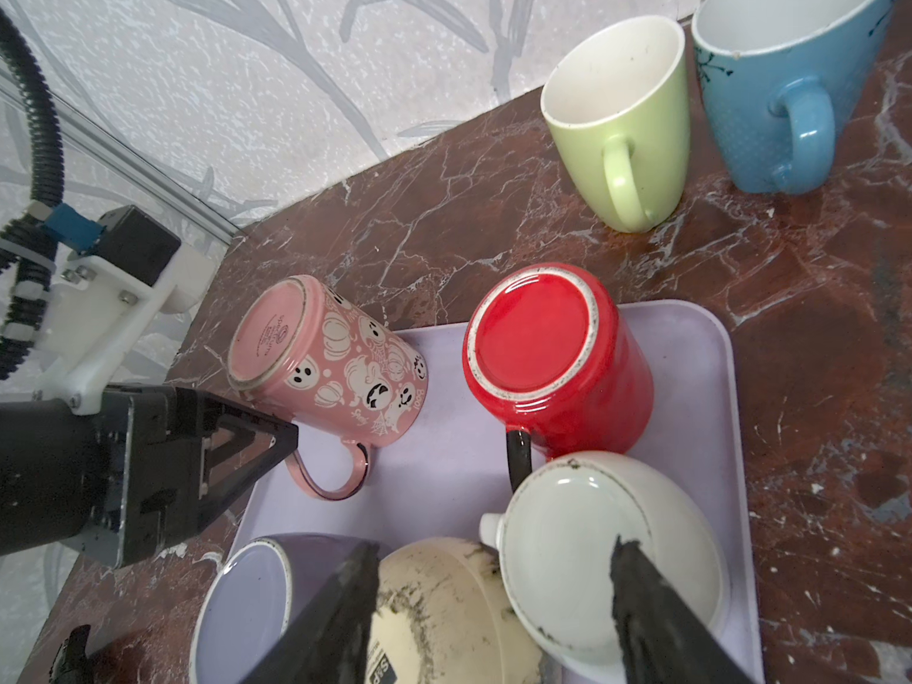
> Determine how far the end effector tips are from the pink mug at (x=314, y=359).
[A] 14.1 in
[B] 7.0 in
B
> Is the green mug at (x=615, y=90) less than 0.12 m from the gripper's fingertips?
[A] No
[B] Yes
A
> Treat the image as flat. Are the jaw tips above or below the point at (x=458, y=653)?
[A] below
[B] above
B
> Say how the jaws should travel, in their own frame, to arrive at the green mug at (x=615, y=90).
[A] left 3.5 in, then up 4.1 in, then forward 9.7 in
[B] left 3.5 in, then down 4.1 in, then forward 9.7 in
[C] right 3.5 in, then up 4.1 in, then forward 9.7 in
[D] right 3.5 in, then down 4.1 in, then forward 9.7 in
C
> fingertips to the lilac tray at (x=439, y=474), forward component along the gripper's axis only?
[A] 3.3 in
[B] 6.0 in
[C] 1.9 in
B
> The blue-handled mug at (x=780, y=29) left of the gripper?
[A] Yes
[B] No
B
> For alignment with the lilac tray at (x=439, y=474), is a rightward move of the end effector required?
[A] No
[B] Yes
A
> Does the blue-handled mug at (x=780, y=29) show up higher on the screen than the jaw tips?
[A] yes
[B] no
A
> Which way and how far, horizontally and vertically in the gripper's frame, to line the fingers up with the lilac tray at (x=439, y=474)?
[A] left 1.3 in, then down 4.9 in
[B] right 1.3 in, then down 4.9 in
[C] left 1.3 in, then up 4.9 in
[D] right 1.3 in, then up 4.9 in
A
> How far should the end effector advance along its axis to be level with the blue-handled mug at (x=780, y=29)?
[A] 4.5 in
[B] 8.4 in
B
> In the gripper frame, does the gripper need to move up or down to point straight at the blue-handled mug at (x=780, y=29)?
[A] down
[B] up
B
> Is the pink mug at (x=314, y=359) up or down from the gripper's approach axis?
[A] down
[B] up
A
